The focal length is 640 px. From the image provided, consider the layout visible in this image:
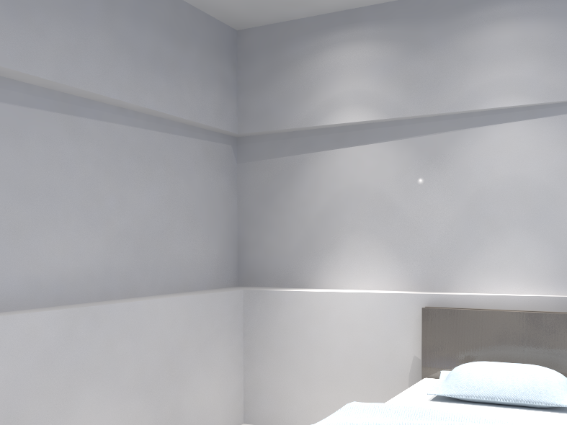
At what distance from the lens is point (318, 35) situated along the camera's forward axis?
4329 mm

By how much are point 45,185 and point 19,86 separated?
0.49 metres

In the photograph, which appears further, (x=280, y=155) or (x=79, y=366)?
(x=280, y=155)

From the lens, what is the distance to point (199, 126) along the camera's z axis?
14.1 ft

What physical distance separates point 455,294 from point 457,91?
4.01 feet

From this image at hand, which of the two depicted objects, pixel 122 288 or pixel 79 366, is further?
pixel 122 288

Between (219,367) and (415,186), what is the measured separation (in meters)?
1.70

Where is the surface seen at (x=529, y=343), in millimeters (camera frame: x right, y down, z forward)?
(1340, 717, 3462)

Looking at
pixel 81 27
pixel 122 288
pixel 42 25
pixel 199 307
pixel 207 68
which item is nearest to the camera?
pixel 42 25

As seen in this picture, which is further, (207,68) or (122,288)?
(207,68)

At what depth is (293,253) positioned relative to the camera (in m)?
4.46

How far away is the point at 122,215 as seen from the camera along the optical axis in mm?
3662

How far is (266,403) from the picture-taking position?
13.8ft

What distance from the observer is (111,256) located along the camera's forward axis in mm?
3577

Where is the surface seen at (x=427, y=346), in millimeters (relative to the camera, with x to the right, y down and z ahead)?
(847, 786, 3735)

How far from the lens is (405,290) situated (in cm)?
405

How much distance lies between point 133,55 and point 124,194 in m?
0.79

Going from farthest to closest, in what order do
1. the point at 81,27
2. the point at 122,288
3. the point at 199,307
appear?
the point at 199,307 → the point at 122,288 → the point at 81,27

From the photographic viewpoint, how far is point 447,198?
3.94 m

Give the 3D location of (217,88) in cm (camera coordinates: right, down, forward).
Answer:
(-45, -85, 438)

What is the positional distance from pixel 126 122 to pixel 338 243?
62.5 inches

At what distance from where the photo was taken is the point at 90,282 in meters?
3.44

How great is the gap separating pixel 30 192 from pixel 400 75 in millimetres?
2312
